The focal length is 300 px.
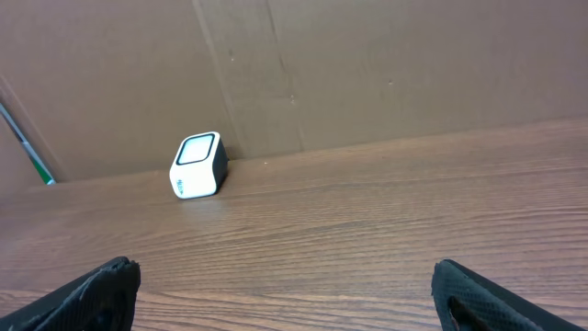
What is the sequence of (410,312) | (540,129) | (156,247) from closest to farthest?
1. (410,312)
2. (156,247)
3. (540,129)

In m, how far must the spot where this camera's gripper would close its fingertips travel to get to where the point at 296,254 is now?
0.287

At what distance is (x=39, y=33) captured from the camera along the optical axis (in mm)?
687

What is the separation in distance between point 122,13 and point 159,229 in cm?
45.4

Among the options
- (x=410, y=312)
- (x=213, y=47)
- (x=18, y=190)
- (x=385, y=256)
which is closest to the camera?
(x=410, y=312)

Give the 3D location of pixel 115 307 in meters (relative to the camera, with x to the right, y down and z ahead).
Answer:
(-0.049, 0.040, 0.083)

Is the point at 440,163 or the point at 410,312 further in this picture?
the point at 440,163

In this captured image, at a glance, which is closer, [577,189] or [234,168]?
[577,189]

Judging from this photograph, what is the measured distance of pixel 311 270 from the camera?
34.1cm

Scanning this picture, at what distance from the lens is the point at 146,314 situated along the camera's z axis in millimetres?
339

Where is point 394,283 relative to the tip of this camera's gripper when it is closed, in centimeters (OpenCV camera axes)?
(10.4, 8.5, 20.4)

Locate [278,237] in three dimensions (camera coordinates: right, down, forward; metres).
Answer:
(-0.017, 0.101, 0.409)

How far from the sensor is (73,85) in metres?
0.736

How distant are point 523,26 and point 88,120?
96.2 cm

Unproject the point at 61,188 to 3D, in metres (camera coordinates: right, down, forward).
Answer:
(-0.646, 0.069, 0.828)

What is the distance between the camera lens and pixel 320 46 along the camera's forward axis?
1.810 ft

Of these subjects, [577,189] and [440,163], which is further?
[440,163]

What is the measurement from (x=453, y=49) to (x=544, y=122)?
0.208 meters

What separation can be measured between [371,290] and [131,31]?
0.668 metres

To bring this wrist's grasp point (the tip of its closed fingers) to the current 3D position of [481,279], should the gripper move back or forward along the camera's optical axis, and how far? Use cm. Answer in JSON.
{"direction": "back", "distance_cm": 2.0}

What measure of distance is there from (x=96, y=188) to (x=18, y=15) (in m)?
0.429

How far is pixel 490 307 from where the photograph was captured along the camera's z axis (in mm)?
69

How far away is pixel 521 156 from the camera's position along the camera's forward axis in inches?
17.44

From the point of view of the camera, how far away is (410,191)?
1.415ft

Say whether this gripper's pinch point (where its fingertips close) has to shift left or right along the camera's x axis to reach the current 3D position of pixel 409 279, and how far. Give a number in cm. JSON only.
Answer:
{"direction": "right", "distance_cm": 11.9}

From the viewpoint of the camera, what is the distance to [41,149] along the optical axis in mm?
891

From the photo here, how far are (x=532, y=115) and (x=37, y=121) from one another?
1193mm
